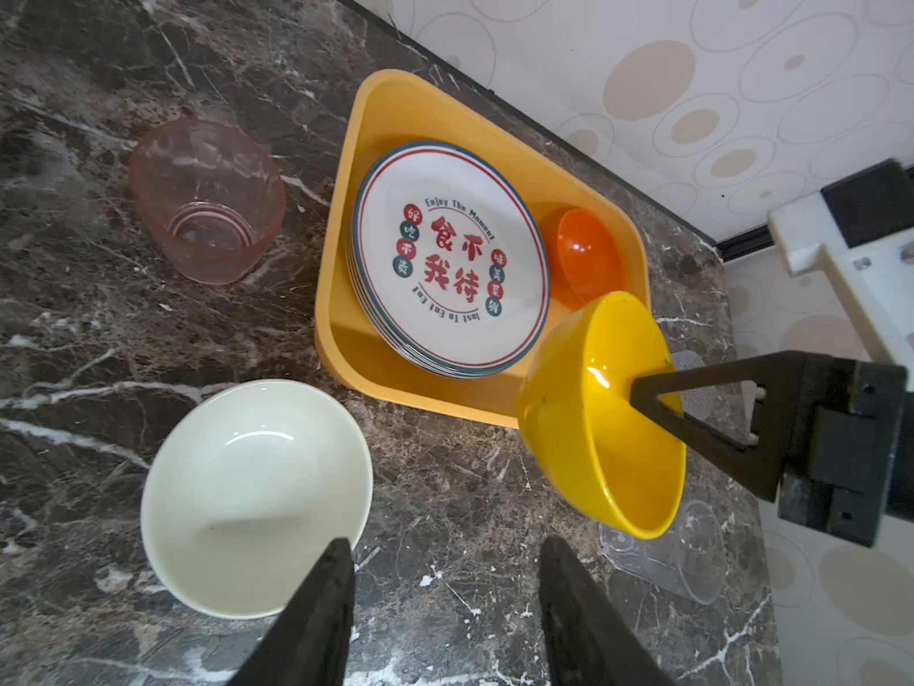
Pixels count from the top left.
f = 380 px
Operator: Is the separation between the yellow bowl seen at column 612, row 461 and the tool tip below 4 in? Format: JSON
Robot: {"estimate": false}
